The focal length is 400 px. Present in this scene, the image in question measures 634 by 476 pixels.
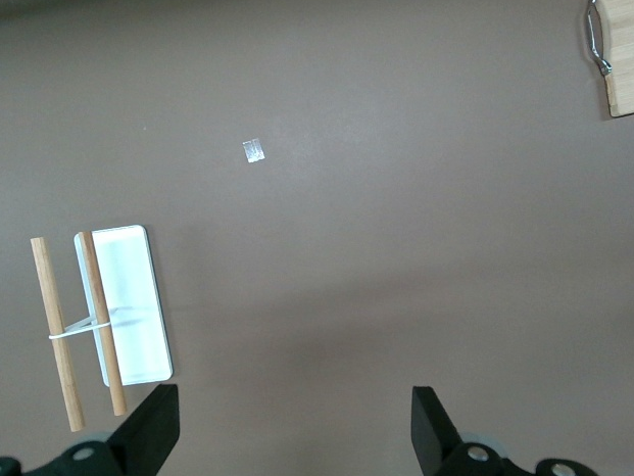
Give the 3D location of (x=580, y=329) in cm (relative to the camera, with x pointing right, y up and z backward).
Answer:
(39.4, -13.7, -58.0)

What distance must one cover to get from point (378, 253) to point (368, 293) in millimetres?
61

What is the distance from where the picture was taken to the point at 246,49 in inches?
22.27

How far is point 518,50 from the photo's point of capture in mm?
555

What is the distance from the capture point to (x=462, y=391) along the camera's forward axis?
1.941 ft

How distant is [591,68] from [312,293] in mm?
510

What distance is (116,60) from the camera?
572 mm

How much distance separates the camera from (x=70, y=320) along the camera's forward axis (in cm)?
60.1

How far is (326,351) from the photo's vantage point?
23.38 inches

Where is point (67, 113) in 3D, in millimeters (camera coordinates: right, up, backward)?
(-364, 181, -580)

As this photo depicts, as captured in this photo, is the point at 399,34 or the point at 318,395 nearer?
the point at 399,34

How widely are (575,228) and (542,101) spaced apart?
0.189 m

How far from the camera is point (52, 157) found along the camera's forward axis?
23.06 inches

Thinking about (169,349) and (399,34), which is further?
(169,349)

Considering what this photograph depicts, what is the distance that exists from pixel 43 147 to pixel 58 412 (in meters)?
0.405

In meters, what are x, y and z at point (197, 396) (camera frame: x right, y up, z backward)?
(-0.184, -0.245, -0.604)

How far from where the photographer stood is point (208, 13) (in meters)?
0.564

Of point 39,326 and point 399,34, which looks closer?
point 399,34

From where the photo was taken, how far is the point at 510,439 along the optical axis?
594mm

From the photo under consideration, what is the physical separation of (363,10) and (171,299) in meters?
0.503

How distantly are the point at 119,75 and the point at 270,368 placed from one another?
0.483 m
